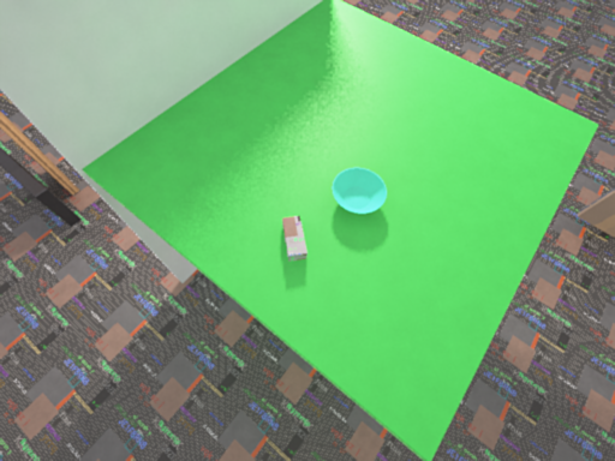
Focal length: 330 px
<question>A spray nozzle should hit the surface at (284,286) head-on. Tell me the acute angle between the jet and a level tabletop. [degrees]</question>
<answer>90</answer>
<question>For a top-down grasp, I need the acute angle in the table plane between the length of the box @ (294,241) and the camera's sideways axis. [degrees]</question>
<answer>80</answer>
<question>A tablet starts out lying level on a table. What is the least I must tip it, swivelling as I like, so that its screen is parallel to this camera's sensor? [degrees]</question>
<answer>27</answer>
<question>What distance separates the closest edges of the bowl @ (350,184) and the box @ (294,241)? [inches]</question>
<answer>3.7</answer>
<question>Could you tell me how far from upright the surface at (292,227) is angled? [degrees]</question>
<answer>90</answer>
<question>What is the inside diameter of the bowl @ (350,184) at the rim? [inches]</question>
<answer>5.0</answer>
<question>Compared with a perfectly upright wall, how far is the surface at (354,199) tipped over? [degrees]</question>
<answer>89</answer>
